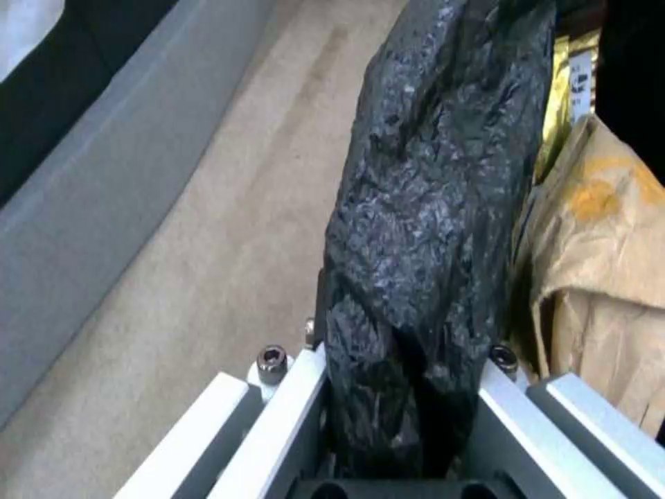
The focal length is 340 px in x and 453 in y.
more remote of the point at <232, 217> and the point at <74, 168>:
the point at <232, 217>
the point at <259, 73> z distance from camera:
797 millimeters
distance between the point at <74, 168> and the point at <555, 222>:
561 millimeters
camera depth of the point at <149, 198>:
589 millimeters
measured depth of the point at <555, 222>:
132 millimeters
farthest of the point at <332, 52> and the point at <119, 441>:
the point at <332, 52>
